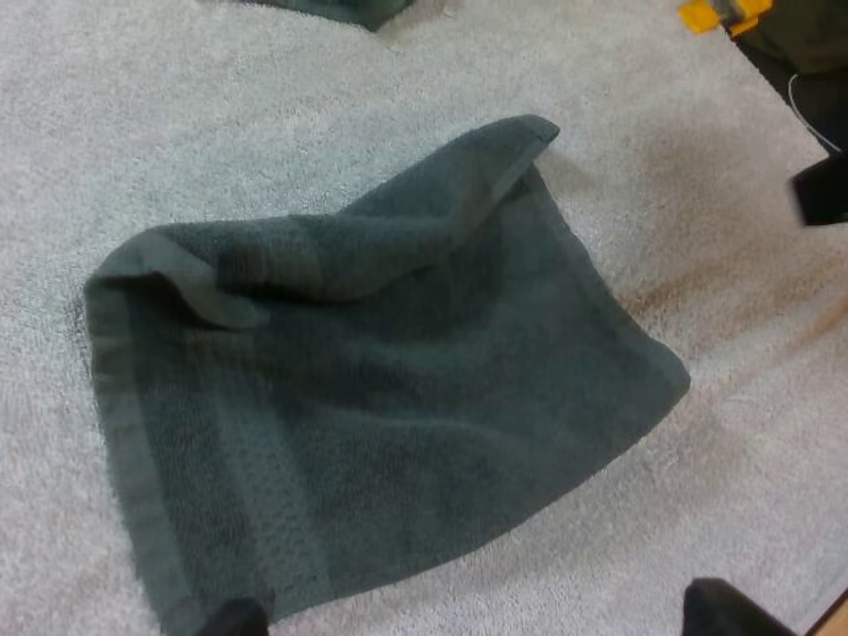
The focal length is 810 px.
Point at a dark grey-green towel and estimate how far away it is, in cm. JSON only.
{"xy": [346, 396], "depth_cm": 37.9}
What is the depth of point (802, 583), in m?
0.43
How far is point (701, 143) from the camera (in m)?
0.55
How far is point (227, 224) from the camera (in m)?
0.39
